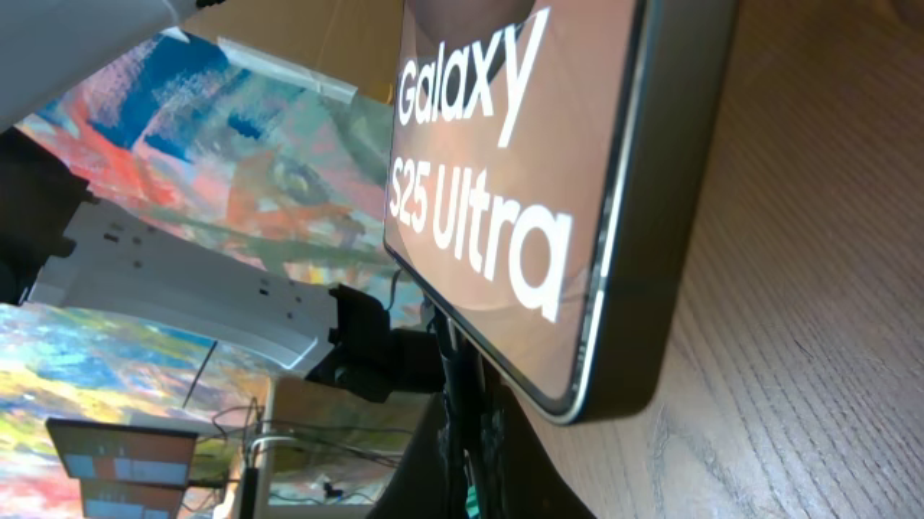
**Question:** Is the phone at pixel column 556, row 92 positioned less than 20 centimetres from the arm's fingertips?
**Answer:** yes

